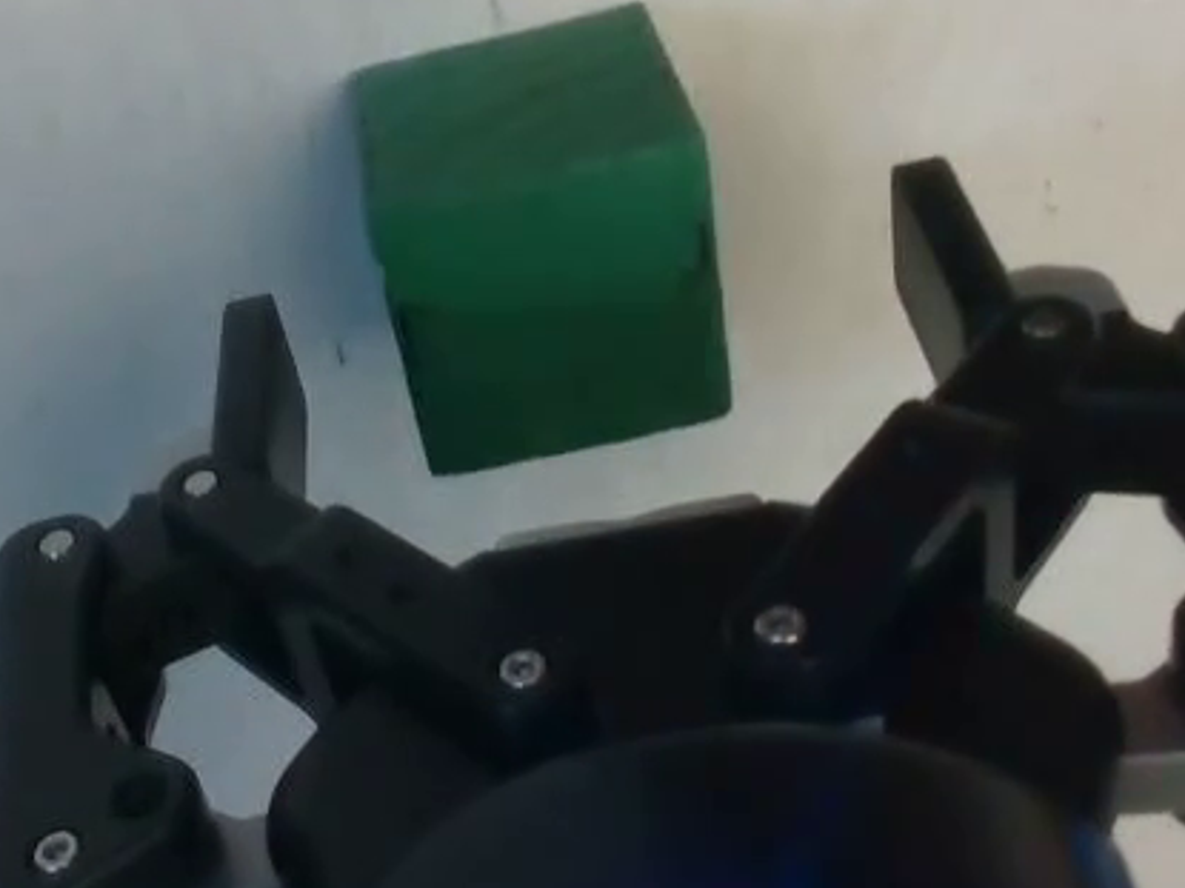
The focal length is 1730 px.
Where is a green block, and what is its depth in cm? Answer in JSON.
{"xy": [541, 201], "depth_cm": 24.4}
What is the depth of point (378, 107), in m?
0.273
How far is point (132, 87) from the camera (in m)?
0.287
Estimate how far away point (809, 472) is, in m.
0.338
